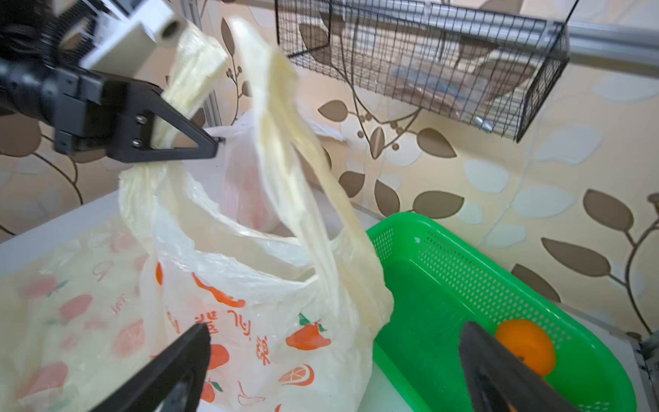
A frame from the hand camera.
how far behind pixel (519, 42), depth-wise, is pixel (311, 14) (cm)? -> Approximately 16.5 centimetres.
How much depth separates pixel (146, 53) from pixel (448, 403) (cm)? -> Roughly 13.0 centimetres.
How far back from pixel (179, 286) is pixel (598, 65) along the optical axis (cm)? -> Roughly 9.5 centimetres farther from the camera.
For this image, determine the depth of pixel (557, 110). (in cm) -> Close to 37.6 centimetres.
